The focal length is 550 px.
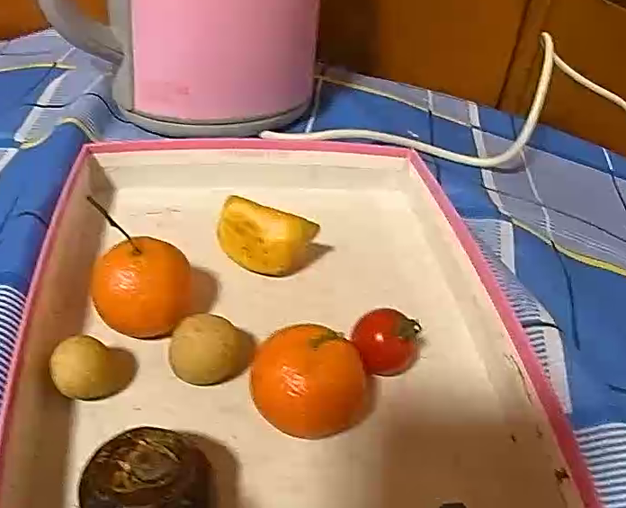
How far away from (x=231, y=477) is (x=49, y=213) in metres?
0.159

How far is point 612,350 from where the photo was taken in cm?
26.3

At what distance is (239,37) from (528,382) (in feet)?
0.835

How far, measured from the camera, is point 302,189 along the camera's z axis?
12.38 inches

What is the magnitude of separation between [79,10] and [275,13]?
0.120 meters

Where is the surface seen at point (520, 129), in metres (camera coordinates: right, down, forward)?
(0.186, -0.119, 0.470)

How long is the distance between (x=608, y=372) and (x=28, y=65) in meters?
0.524

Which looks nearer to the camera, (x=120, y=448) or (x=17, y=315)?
(x=120, y=448)

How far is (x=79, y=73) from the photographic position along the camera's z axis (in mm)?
409

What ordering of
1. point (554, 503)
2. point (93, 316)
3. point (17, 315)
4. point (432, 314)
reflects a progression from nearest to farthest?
point (554, 503) < point (17, 315) < point (93, 316) < point (432, 314)

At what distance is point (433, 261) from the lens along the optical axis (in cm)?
28.0

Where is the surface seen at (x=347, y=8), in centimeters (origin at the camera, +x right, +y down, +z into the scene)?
(3.5, -23.2, 48.3)

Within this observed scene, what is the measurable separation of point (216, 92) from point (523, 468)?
10.84 inches

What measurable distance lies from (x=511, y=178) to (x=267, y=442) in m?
0.289

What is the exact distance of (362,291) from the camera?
0.258 meters

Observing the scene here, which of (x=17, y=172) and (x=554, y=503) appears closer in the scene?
(x=554, y=503)

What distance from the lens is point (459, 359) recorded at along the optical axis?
232 millimetres

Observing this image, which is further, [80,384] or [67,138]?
[67,138]

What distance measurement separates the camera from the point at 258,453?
181mm

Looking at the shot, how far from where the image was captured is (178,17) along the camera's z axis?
1.007 feet

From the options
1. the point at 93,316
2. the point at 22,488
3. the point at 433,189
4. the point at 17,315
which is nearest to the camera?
the point at 22,488

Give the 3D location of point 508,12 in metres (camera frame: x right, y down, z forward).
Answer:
(0.181, -0.232, 0.459)

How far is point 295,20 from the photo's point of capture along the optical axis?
0.339 metres
